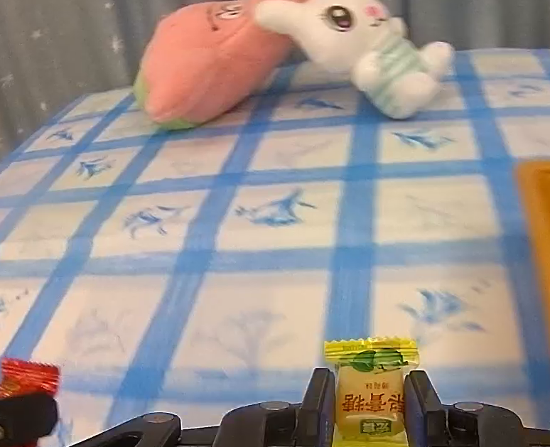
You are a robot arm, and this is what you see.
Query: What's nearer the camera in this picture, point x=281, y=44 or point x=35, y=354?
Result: point x=35, y=354
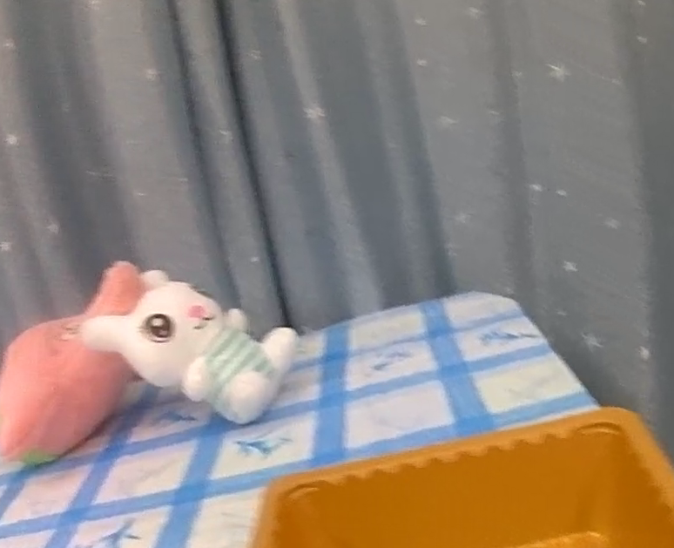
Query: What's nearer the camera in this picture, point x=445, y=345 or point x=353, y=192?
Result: point x=445, y=345
